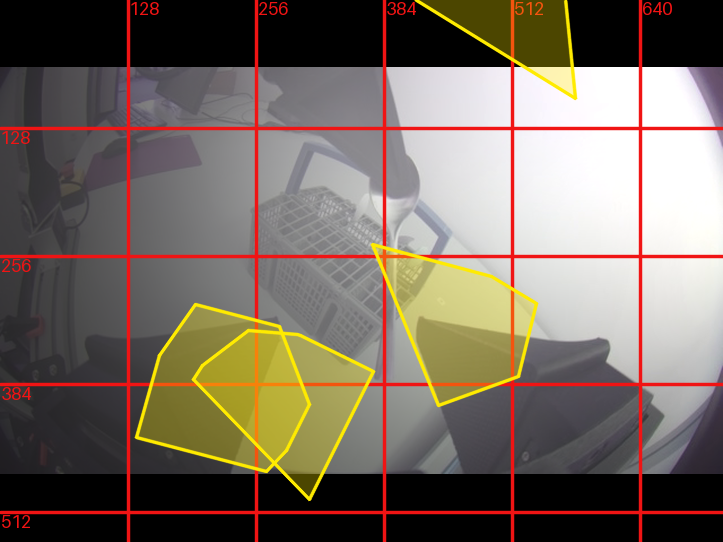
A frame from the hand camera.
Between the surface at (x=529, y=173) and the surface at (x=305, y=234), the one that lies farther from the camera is the surface at (x=529, y=173).
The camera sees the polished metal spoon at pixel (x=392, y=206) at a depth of 13.7 cm.
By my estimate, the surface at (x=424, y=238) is 63.7 cm from the camera.
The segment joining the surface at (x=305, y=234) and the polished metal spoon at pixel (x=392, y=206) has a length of 19.6 cm.
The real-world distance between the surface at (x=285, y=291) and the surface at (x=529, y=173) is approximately 61.4 cm.
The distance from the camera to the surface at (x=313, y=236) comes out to 31.1 cm.
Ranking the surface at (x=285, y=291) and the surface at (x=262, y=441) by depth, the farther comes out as the surface at (x=285, y=291).
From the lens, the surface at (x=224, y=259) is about 38.1 cm away.
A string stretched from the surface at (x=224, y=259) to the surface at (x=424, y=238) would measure 47.1 cm.
